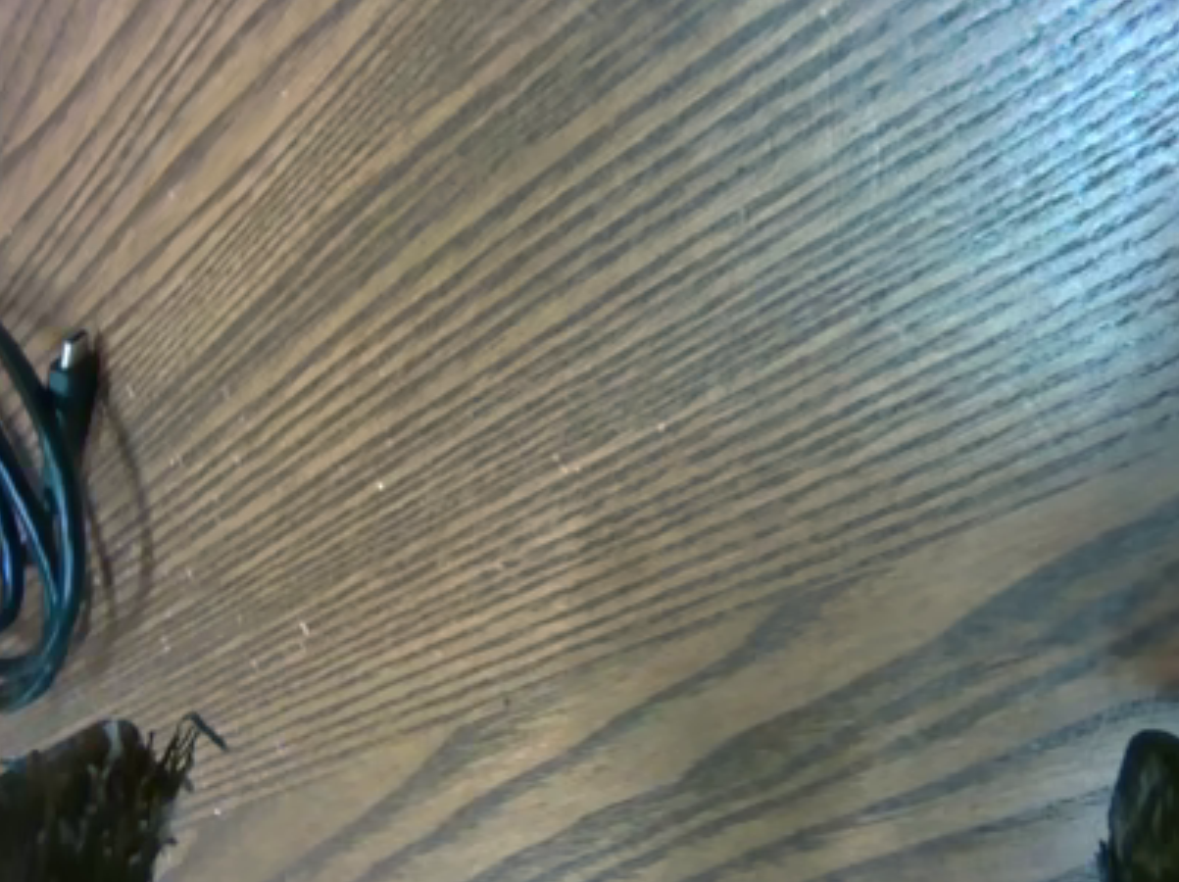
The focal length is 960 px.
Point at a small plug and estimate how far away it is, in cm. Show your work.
Location: (77, 363)
Edge pixels: (73, 330), (73, 457)
Size in the image = 457 - 330 = 127 px
True size ≈ 3.1 cm
Depth = focal length × true size / size in the image = 960 × 3.1 / 127 = 23.4 cm
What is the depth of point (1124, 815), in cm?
9.2
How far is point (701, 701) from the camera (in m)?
0.148
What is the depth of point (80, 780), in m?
0.079
